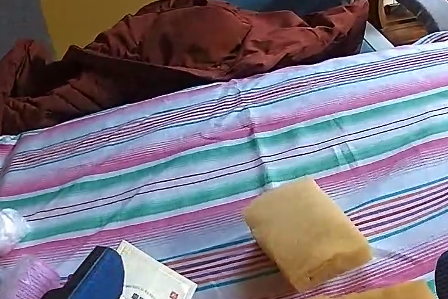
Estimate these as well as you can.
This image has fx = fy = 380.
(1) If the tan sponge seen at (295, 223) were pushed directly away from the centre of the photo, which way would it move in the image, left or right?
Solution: right
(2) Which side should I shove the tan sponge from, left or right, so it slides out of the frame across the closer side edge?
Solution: left
